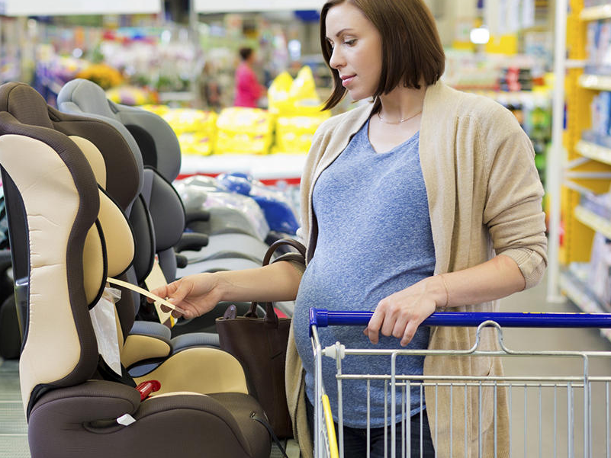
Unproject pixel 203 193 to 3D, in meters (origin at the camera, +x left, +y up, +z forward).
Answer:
(0.44, 0.15, 3.78)

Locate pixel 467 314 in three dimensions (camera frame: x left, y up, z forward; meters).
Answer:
(-0.26, -0.14, 1.39)

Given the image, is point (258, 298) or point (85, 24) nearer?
point (258, 298)

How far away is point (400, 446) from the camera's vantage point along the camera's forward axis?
1.63 m

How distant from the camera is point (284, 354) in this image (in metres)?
1.81

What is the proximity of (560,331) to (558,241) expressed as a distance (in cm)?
110

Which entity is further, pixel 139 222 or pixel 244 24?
pixel 244 24

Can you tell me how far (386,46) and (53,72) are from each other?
5.89m

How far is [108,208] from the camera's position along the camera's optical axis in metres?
1.58

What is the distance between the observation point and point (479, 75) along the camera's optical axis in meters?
8.41

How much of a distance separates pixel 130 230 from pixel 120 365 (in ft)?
0.82

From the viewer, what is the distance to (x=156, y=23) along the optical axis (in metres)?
10.4

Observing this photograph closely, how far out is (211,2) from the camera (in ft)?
18.6

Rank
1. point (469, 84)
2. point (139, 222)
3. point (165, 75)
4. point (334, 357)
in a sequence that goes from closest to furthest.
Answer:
1. point (334, 357)
2. point (139, 222)
3. point (165, 75)
4. point (469, 84)

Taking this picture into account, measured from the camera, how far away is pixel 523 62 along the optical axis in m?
8.85

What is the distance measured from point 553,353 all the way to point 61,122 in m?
1.06

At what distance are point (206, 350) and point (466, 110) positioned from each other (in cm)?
74

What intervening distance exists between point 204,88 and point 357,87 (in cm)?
666

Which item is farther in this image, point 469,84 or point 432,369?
point 469,84

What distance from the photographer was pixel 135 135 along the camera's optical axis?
2939 mm

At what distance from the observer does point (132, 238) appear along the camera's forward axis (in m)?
1.63

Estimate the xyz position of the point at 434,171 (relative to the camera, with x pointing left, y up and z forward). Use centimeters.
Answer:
(-23, 10, 157)

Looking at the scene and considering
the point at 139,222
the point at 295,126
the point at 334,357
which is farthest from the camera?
the point at 295,126
